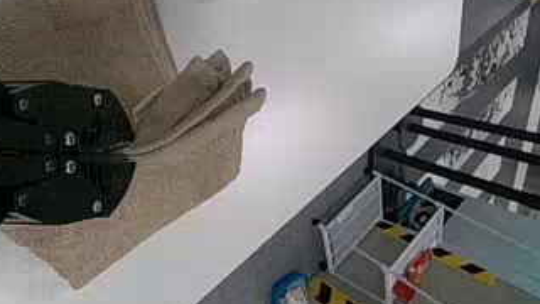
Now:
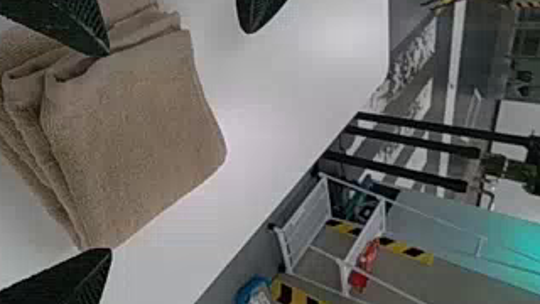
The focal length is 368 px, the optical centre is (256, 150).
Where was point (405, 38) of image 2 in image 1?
[489, 29]
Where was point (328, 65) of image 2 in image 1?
[377, 51]
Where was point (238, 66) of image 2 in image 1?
[258, 45]
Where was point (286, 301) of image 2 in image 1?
[324, 301]
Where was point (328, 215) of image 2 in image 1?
[379, 216]
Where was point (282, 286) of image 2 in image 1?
[322, 285]
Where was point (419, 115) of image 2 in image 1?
[496, 118]
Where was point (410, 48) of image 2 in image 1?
[494, 41]
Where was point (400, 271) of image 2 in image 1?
[454, 287]
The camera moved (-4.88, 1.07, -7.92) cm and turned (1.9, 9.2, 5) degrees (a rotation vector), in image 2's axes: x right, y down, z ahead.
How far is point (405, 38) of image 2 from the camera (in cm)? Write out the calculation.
In image 1: (489, 29)
Lens distortion: small
Corrected for the turn = (489, 29) rotated by (-1.9, -9.2, -5) degrees = (402, 36)
Parallax in x = 402 − 405 = -3 px, too small to triangulate
Depth ≈ 338.9 cm
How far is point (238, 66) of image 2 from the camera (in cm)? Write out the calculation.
In image 1: (258, 45)
Lens distortion: small
Corrected for the turn = (258, 45) rotated by (-1.9, -9.2, -5) degrees = (190, 60)
Parallax in x = 190 − 238 = -48 px
Pixels from centre = 190 − 256 = -66 px
Depth = (focal length × move right − pixels from centre × move ahead) / parallax = (368 × (-4.88) − (-66) × (-7.92)) / (-48) = (-1795.84 − 522.72) / (-48) = -2318.56 / (-48) = 48.3 cm
